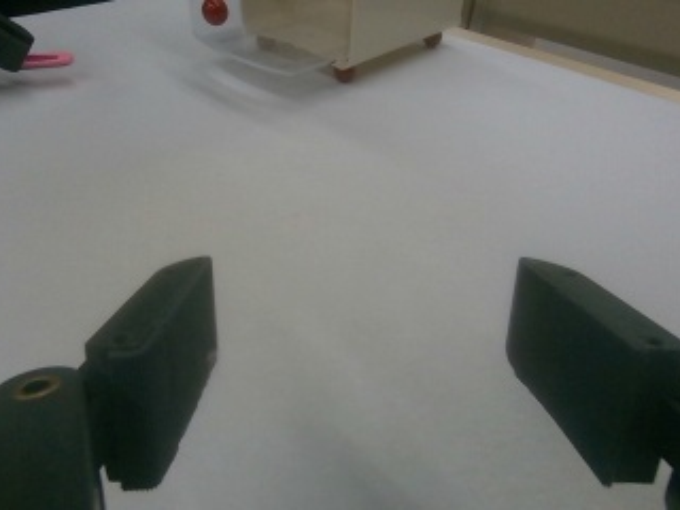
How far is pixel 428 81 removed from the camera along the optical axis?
36.8cm

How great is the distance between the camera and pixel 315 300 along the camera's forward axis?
19.9 cm

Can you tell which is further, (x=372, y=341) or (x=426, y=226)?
(x=426, y=226)

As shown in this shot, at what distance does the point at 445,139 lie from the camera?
0.304 metres

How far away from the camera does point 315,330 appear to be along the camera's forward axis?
188 mm

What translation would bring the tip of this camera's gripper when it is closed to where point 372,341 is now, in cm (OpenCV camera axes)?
(0.9, 2.8, 7.4)

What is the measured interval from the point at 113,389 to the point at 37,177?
0.234 m

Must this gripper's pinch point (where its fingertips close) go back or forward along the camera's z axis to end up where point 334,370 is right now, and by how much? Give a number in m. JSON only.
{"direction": "forward", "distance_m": 0.063}

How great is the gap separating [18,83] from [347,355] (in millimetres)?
321

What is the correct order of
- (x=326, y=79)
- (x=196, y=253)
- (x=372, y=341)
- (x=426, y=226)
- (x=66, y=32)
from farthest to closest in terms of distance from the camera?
(x=66, y=32) → (x=326, y=79) → (x=426, y=226) → (x=196, y=253) → (x=372, y=341)

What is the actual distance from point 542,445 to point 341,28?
0.311 m

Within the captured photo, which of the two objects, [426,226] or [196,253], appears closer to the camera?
[196,253]

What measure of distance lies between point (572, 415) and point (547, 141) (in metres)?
0.269

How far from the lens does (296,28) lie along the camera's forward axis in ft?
1.219

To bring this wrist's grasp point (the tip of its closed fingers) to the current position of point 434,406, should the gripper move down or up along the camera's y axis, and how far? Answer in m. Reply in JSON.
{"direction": "down", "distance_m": 0.048}

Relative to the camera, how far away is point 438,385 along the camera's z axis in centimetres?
17.4

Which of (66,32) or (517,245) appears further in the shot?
(66,32)

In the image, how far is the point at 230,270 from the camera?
0.681ft

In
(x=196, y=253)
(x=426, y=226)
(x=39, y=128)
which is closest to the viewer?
(x=196, y=253)

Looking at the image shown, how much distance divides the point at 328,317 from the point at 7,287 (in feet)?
0.452

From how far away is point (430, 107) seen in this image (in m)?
0.336

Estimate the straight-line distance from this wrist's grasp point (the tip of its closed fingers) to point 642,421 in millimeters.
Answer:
61

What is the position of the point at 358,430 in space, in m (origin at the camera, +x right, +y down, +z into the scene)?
(0.006, 0.060, 0.159)

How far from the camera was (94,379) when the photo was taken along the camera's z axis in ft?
0.211

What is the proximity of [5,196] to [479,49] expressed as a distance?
0.391 m

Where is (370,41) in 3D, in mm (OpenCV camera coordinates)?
(24, -166, 358)

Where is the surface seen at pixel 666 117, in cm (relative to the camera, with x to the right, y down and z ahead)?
(24.3, -10.2, 35.1)
